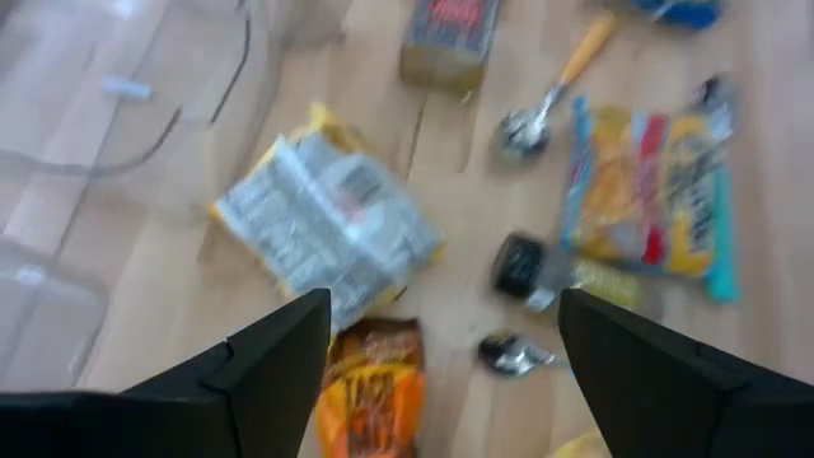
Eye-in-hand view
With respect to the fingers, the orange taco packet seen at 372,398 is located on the left.
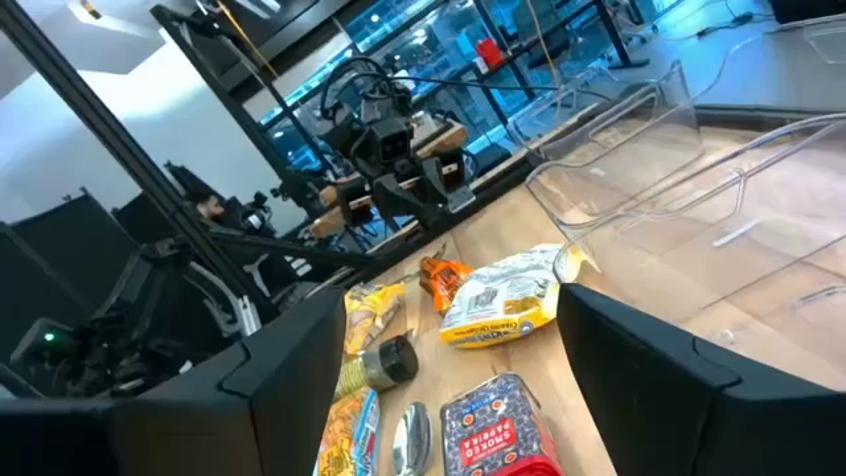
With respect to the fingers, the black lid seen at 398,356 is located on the left.
